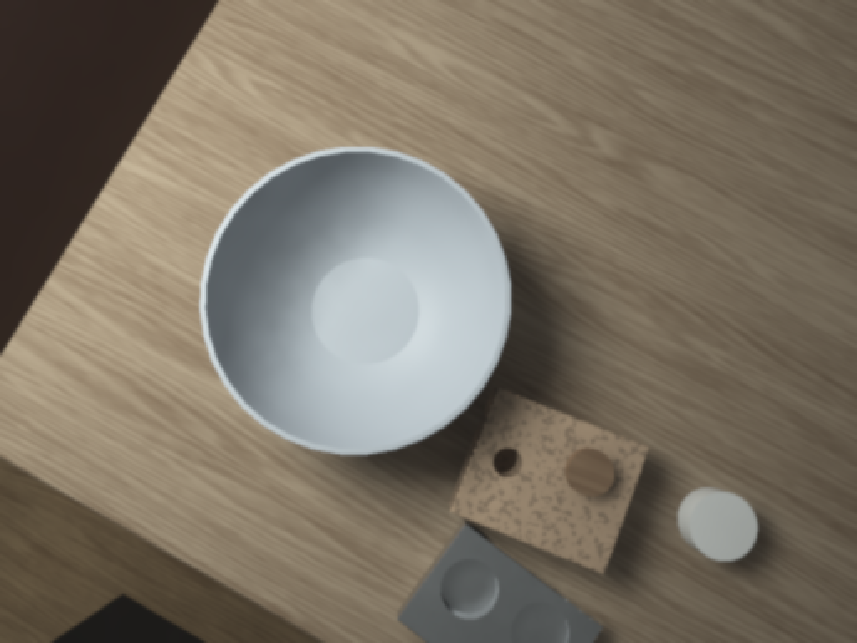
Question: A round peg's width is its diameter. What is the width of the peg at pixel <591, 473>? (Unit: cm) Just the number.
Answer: 3

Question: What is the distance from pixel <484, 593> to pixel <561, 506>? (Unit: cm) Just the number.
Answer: 8

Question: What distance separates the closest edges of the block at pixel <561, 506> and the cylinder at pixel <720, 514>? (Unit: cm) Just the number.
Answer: 4

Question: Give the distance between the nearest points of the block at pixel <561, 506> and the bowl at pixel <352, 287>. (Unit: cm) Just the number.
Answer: 2

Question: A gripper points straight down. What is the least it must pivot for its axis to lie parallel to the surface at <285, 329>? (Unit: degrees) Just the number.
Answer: 51

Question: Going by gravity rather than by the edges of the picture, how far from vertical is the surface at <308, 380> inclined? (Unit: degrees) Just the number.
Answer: 46

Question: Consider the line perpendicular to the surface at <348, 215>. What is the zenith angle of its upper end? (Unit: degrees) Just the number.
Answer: 47

